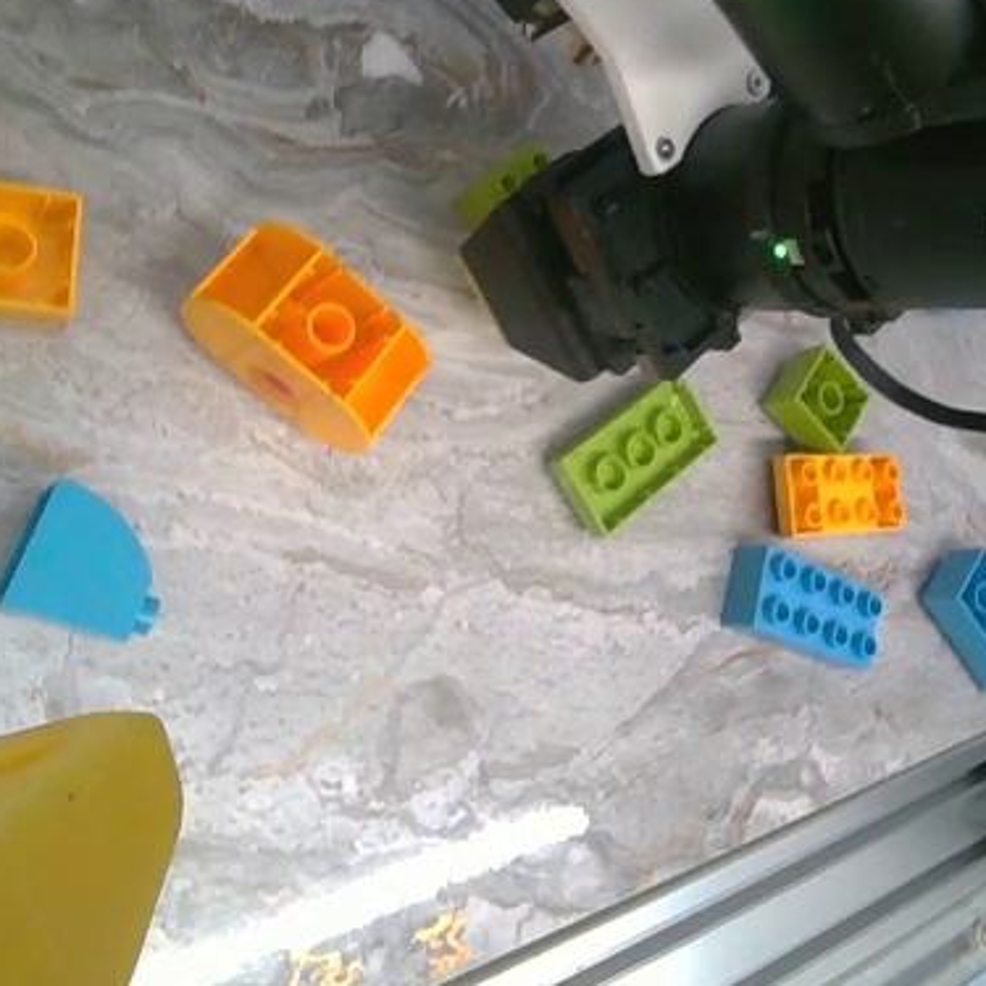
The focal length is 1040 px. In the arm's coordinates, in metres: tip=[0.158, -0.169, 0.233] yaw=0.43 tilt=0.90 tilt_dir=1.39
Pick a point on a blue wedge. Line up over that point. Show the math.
Blue wedge: pixel (69, 561)
Where the gripper would land: (141, 688)
Error right in the image ~ -0.025 m
Error up in the image ~ 0.030 m
Image right, in the arm's axes = (cos(yaw), sin(yaw)) = (cos(0.43), sin(0.43)) = (0.909, 0.417)
Image up, in the arm's axes = (-sin(yaw), cos(yaw)) = (-0.417, 0.909)
Move = error right * image right + error up * image up = -0.025 * (0.909, 0.417) + 0.030 * (-0.417, 0.909) = (-0.035, 0.017) m
Target = tip + move = (0.158, -0.169) + (-0.035, 0.017) = (0.123, -0.152) m
Length of the move = sqrt((-0.035)**2 + 0.017**2) = 0.039 m
Lined up already (within 0.02 m)? 0.039 >= 0.02, so no
